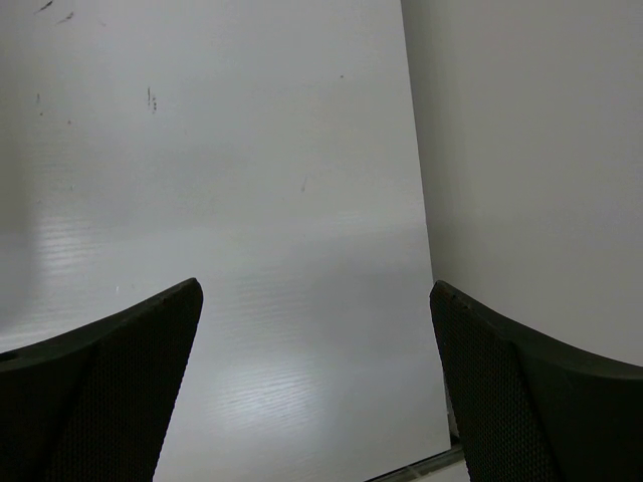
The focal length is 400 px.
For the spot at [454, 263] and the spot at [175, 266], which is farther from the camera?
The more distant is the spot at [454, 263].

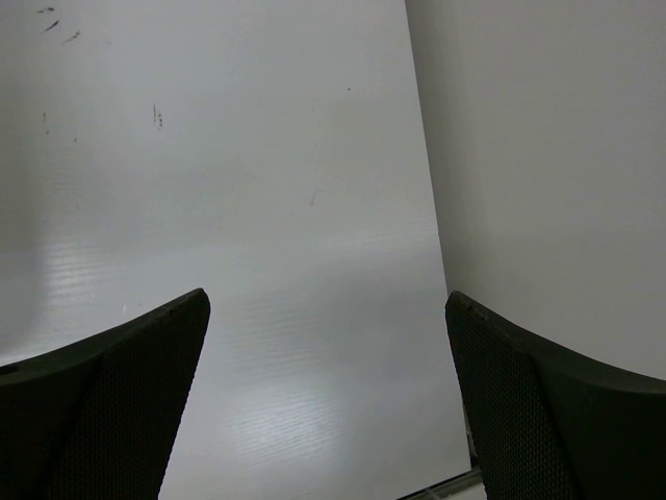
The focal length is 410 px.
For the spot at [46, 231] and the spot at [516, 359], which is farther from the camera?
The more distant is the spot at [46, 231].

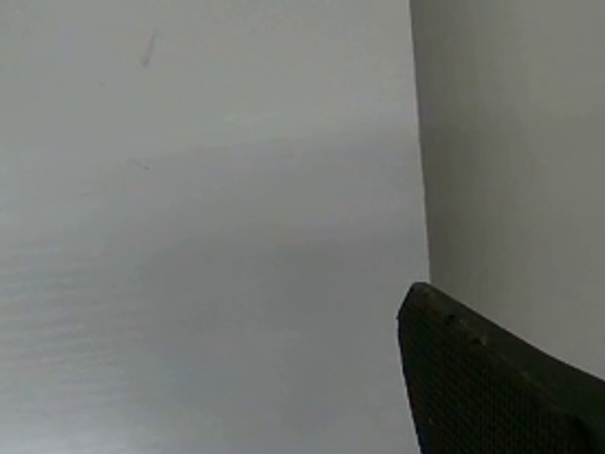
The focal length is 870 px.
For the spot at [20, 199] and the spot at [269, 298], which is farther from the camera?
The more distant is the spot at [269, 298].

